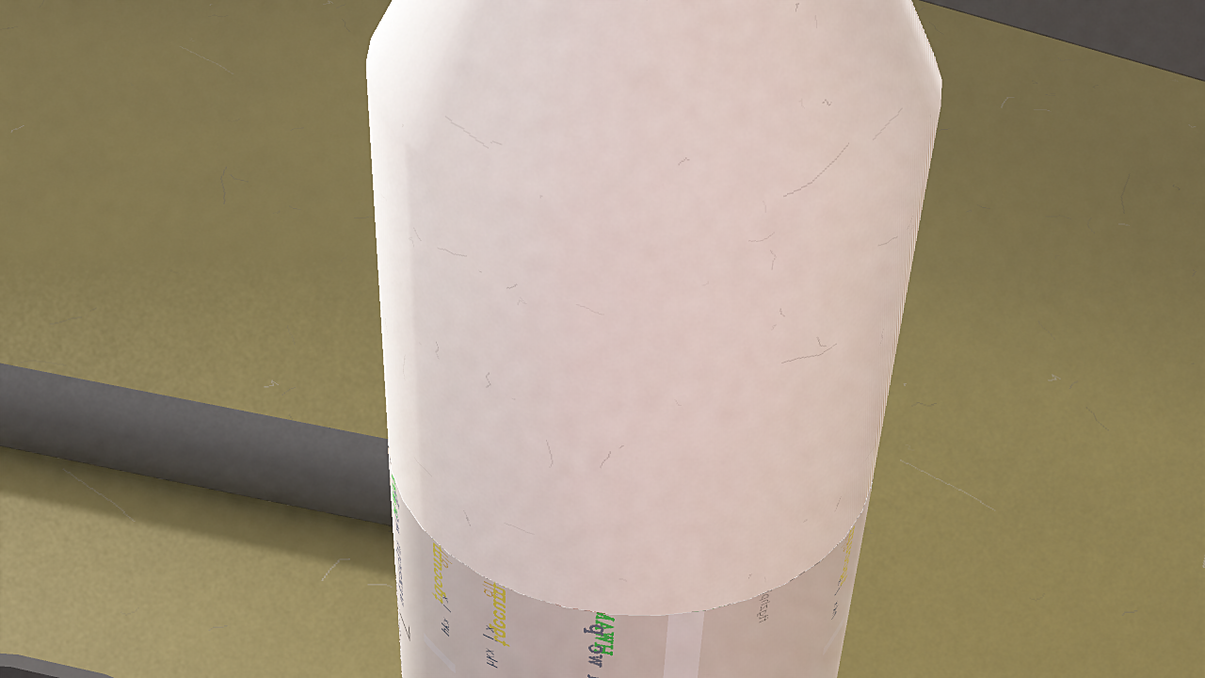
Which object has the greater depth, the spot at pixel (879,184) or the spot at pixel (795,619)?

the spot at pixel (795,619)

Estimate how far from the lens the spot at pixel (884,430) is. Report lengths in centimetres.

55.4 cm

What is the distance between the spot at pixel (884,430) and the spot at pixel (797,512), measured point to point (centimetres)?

28.3 cm

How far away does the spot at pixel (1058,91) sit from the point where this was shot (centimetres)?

72.3 cm

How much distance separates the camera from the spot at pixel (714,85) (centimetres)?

22.8 cm

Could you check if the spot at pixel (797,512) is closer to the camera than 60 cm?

yes

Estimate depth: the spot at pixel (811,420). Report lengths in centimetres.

26.4 cm

